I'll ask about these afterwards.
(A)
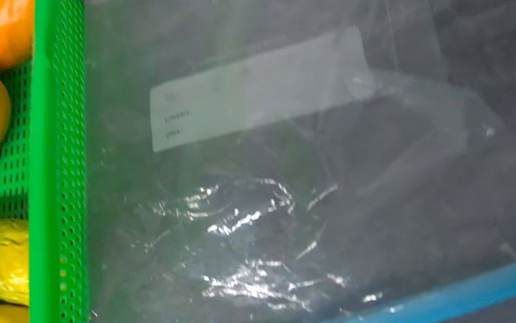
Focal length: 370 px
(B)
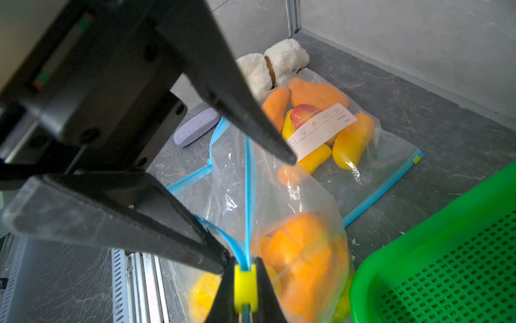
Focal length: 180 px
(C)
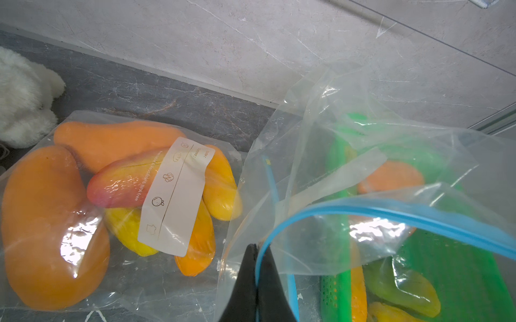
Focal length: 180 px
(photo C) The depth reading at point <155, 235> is 19.0 cm.
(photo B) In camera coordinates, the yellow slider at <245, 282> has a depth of 7.2 cm.
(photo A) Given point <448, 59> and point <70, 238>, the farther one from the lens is point <448, 59>.
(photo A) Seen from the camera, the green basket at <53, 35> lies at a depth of 18.5 cm.
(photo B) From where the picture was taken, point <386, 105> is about 41.0 cm away.
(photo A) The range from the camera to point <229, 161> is 25.5 cm.
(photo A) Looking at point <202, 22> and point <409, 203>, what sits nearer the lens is point <409, 203>.
